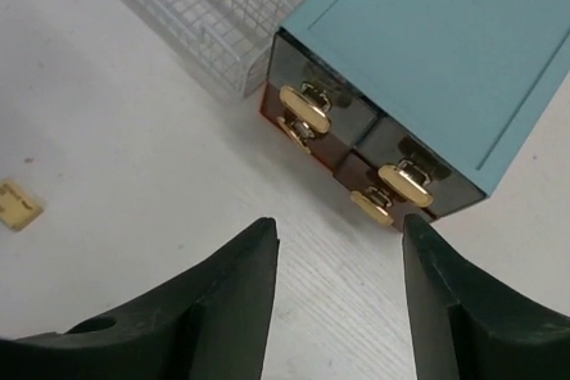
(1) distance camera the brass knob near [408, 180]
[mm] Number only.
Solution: 322
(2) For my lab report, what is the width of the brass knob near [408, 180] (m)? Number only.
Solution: 0.021
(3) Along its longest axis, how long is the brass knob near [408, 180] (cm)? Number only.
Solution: 3.5
